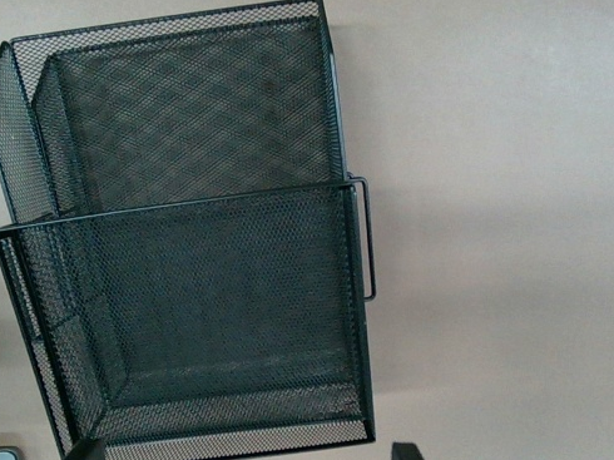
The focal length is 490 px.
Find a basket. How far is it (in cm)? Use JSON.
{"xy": [179, 250], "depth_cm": 47.5}
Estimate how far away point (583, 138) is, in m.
0.453
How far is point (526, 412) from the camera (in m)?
0.532
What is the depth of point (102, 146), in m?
0.454
